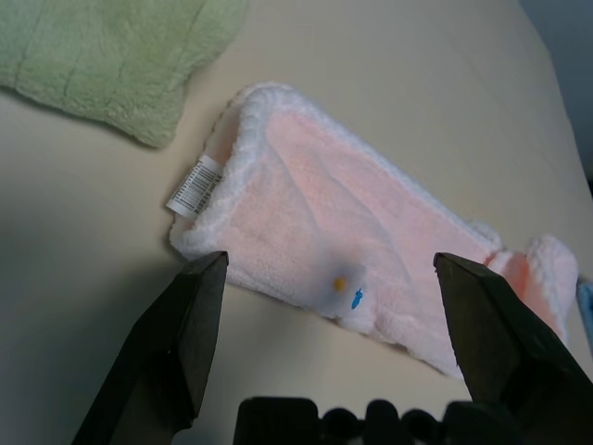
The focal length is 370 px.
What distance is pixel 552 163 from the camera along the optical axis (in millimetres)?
594

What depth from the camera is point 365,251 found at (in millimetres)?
184

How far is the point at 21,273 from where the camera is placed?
0.370 ft

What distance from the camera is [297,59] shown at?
0.765 feet

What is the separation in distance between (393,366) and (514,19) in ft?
2.777

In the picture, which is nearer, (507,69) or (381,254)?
(381,254)

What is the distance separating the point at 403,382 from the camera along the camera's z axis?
0.691 ft

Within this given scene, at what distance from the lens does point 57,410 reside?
0.109m

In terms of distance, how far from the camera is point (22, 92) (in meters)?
0.118

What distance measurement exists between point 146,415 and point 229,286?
0.086 m

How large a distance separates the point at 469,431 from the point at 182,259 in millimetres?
117

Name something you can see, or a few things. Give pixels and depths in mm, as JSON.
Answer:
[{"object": "white label", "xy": [194, 186], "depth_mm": 143}]

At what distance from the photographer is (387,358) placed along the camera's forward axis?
0.681 ft

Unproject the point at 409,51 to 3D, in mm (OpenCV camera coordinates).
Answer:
(108, -169, 349)

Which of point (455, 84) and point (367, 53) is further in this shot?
point (455, 84)

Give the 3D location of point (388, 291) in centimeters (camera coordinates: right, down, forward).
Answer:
(4.9, 3.3, 19.4)

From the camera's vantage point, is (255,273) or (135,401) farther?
(255,273)

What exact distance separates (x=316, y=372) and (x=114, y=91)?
0.144 metres
